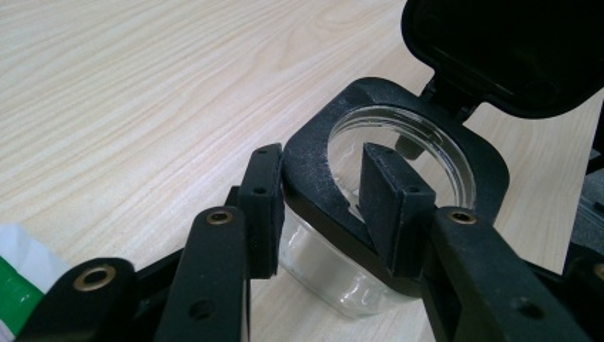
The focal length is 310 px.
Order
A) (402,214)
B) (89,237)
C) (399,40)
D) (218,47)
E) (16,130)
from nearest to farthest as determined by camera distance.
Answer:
(402,214) → (89,237) → (16,130) → (218,47) → (399,40)

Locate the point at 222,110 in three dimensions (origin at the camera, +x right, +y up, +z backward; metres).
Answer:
(-0.056, 0.043, -0.218)

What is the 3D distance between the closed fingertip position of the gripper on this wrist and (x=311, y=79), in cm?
15.9

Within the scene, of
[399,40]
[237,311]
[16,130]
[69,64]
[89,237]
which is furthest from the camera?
[399,40]

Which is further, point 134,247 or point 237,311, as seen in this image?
point 134,247

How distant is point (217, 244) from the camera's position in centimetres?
6.3

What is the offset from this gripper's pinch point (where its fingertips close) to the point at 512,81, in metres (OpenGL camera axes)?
(0.069, 0.035, -0.003)

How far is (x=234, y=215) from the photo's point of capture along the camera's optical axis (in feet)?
0.233

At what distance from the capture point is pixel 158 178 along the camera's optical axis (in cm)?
18.2

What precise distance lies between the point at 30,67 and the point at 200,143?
0.129 m

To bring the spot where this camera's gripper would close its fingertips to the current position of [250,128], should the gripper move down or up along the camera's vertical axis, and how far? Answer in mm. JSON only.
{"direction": "up", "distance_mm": 31}

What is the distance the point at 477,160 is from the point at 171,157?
16.5 centimetres

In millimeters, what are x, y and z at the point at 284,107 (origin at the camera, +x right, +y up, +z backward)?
(-13, 47, -229)

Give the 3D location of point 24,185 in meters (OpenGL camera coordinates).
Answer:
(-0.150, -0.008, -0.166)

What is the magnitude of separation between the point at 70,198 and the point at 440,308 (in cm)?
18.6

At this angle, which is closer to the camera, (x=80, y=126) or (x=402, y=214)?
(x=402, y=214)

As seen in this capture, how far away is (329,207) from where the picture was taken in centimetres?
8.8

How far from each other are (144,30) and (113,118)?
0.094m

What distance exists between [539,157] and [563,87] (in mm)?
178

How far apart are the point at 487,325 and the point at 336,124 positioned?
73mm

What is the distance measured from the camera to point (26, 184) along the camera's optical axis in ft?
0.546

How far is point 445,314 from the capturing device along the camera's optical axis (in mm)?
62

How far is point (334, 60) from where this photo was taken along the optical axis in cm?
26.9

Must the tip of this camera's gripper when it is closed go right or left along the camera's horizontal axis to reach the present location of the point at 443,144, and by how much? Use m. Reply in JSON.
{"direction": "right", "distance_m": 0.043}

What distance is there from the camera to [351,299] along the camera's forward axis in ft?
0.514

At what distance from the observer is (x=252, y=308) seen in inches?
6.06

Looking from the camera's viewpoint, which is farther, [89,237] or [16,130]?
[16,130]
